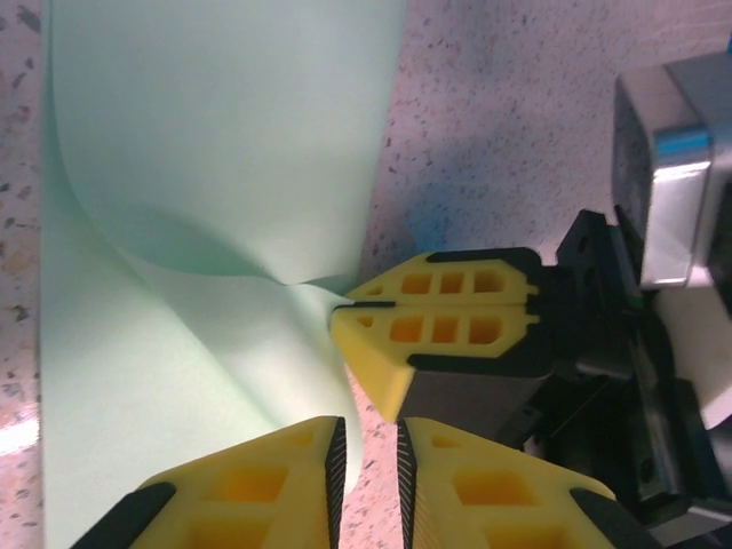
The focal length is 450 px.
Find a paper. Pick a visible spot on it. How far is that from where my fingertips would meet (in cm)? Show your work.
Where the fingertips would meet: pixel (372, 437), depth ~ 9.3 cm
Paper: pixel (212, 132), depth ~ 11.8 cm
Ahead = object depth - fingertip depth = 11.8 - 9.3 = 2.5 cm
Right of the fingertips ~ -4.2 cm
Down from the fingertips ~ -7.2 cm
Distance = sqrt(ahead**2 + right**2 + down**2) = sqrt(2.5**2 + (-4.2)**2 + (-7.2)**2) = 8.7 cm
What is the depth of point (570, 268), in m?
0.153
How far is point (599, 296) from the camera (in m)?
0.133
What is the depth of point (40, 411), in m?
0.105
